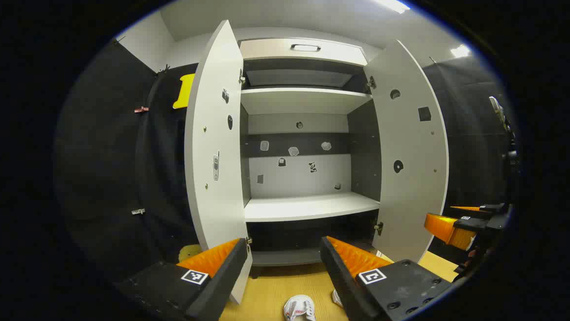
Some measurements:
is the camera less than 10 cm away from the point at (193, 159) No
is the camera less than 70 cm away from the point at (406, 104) Yes
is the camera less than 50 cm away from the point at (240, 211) Yes
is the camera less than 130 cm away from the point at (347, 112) Yes
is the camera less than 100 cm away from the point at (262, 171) Yes
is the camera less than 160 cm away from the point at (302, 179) Yes
